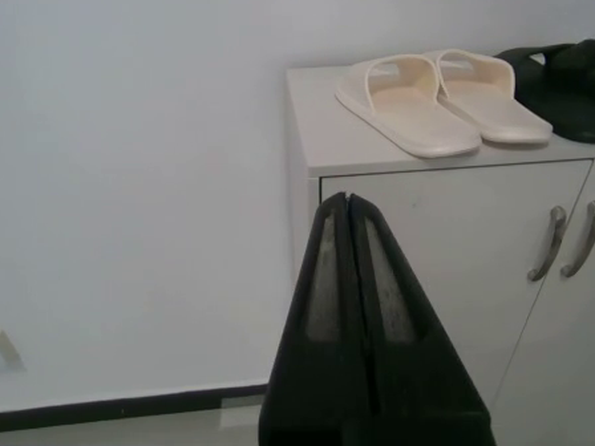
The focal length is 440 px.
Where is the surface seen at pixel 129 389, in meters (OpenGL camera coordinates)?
(-0.331, -0.329, -0.857)

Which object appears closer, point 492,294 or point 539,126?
point 539,126

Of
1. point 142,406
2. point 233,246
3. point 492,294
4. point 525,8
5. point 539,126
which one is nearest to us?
point 539,126

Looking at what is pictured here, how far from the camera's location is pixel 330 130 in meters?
0.365

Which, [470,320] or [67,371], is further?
[67,371]

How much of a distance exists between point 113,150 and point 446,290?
0.457 meters

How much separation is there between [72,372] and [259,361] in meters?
0.347

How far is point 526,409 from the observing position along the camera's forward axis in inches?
23.34

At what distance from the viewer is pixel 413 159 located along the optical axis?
1.069 feet

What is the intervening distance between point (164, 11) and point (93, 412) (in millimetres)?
764

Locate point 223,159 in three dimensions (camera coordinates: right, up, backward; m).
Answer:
(-0.102, 0.088, -0.607)

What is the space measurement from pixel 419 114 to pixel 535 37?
0.344 meters

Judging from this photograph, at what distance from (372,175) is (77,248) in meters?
0.518

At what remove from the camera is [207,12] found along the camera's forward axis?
0.509 metres

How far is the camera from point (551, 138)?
356 mm

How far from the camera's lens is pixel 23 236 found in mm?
642

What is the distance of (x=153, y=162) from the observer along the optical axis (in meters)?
0.600

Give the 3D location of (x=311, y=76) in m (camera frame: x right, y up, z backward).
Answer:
(0.017, 0.173, -0.507)

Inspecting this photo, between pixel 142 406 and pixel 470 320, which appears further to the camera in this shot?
pixel 142 406

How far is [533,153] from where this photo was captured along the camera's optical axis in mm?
341

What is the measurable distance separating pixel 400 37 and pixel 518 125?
0.272 m

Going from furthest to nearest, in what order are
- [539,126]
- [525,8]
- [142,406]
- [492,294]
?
[142,406]
[525,8]
[492,294]
[539,126]

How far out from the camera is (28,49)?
0.512 metres
